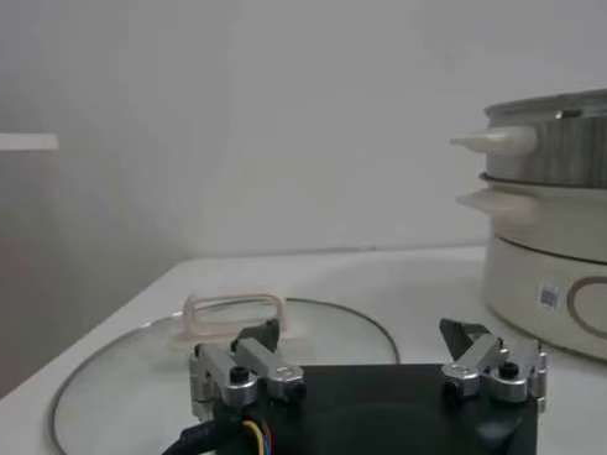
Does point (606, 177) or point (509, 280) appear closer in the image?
point (606, 177)

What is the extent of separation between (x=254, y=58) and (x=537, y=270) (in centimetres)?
52.0

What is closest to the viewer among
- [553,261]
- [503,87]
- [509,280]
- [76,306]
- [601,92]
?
[601,92]

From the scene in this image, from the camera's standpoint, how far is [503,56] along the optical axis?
64.4 cm

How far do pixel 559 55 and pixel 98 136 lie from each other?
0.773 m

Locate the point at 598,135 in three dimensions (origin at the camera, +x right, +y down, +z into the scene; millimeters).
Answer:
(223, -69, 289)

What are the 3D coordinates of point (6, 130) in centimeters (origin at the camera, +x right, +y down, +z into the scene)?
(-47.9, -15.7, 70.0)

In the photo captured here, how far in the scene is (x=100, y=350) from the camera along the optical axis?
0.405 metres

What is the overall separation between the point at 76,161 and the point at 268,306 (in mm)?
449

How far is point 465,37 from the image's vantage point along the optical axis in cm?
63.7

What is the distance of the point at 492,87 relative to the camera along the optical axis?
2.139 ft

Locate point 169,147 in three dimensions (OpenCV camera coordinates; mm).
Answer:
(-218, -131, 694)

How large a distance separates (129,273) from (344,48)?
1.744 feet

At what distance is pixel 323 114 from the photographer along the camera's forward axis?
0.671m

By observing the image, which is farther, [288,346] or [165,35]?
[165,35]

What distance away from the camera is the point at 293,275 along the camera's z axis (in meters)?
0.613

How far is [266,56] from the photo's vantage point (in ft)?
2.149

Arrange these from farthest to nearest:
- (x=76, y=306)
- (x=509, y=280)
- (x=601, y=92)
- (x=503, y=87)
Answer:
(x=76, y=306) → (x=503, y=87) → (x=509, y=280) → (x=601, y=92)

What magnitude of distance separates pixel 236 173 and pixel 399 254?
30.8cm

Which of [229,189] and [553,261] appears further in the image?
[229,189]

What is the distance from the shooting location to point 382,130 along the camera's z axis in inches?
26.47

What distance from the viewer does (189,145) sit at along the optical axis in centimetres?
69.1

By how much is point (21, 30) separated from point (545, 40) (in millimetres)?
830
